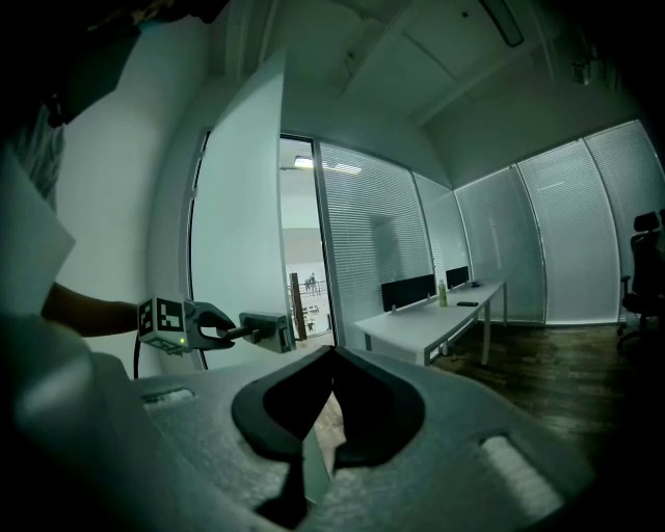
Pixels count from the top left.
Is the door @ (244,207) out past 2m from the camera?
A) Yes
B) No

B

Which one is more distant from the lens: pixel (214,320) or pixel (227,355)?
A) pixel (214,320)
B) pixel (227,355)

B

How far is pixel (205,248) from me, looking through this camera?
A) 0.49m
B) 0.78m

B

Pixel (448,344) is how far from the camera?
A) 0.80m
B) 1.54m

B

